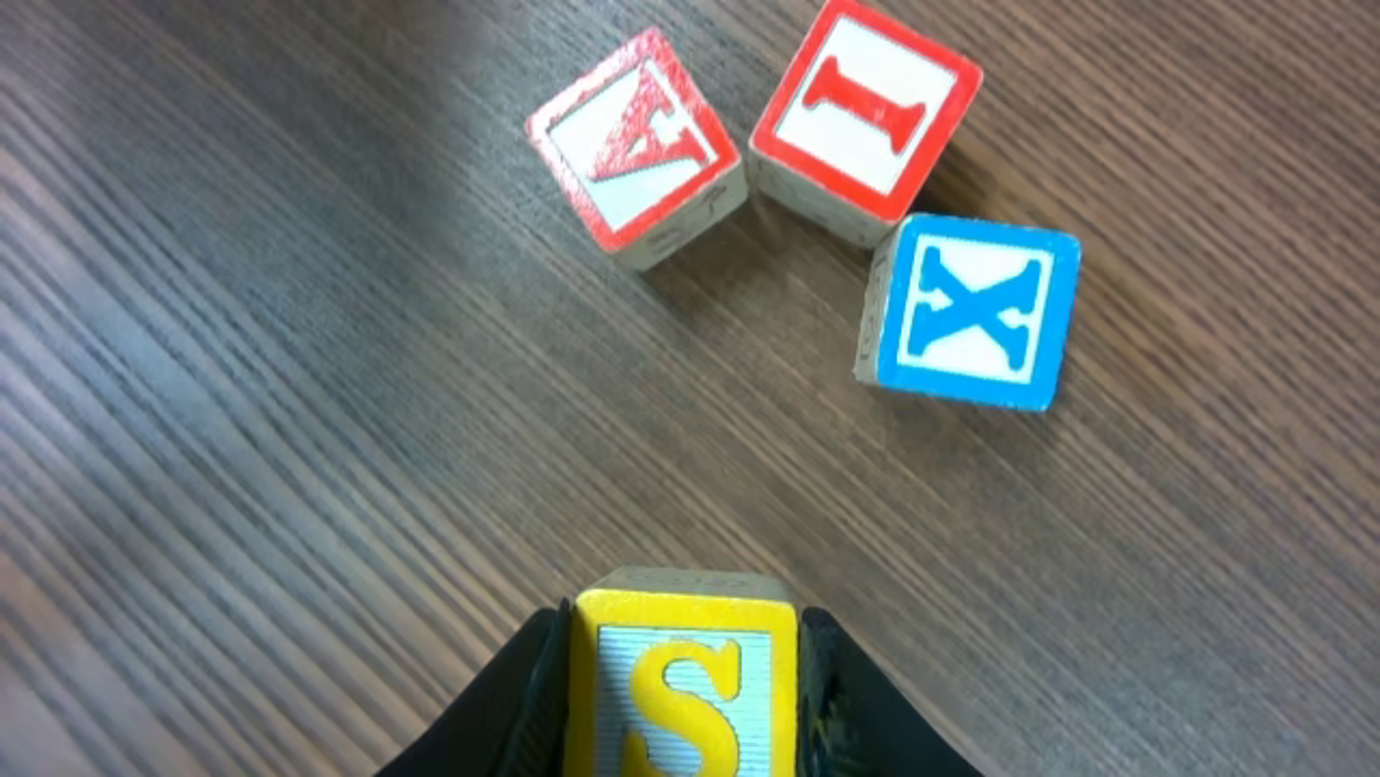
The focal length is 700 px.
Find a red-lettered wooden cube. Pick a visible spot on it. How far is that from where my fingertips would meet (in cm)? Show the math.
Where the fingertips would meet: pixel (682, 643), depth: about 9.5 cm
Red-lettered wooden cube: pixel (630, 139), depth: about 12.4 cm
Forward = object depth - fingertip depth = 12.4 - 9.5 = 2.9 cm
Right of the fingertips: about -0.9 cm
Down from the fingertips: about -7.9 cm
Distance = sqrt(forward^2 + right^2 + down^2) = sqrt(2.9^2 + (-0.9)^2 + (-7.9)^2) = 8.5 cm
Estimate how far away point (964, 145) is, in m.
0.145
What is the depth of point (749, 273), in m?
0.152
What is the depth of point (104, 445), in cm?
17.5
